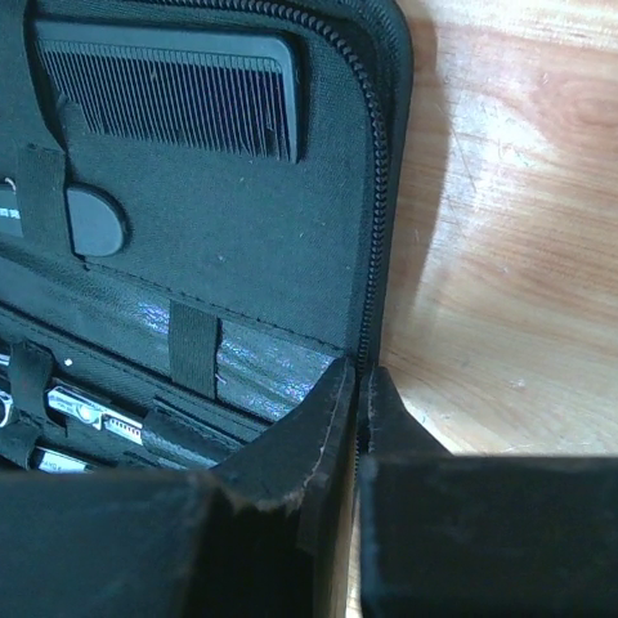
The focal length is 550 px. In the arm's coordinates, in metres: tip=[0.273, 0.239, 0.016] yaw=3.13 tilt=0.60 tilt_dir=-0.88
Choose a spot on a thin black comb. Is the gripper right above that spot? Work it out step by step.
Thin black comb: at (188, 89)
Going straight down, the gripper lands at: (359, 372)
Gap right in the picture ≈ -0.038 m
Gap up in the picture ≈ 0.072 m
Picture right, in the arm's axes = (cos(yaw), sin(yaw)) = (cos(3.13), sin(3.13)) = (-1.000, 0.012)
Picture up, in the arm's axes = (-sin(yaw), cos(yaw)) = (-0.012, -1.000)
Move = gap right × picture right + gap up × picture up = -0.038 × (-1.000, 0.012) + 0.072 × (-0.012, -1.000) = (0.037, -0.072) m
Goal = tip + move = (0.273, 0.239) + (0.037, -0.072) = (0.310, 0.167) m
Length of the move = √(0.037² + (-0.072)²) = 0.081 m
Lined up (within 0.02 m)? 0.081 ≥ 0.02, so no
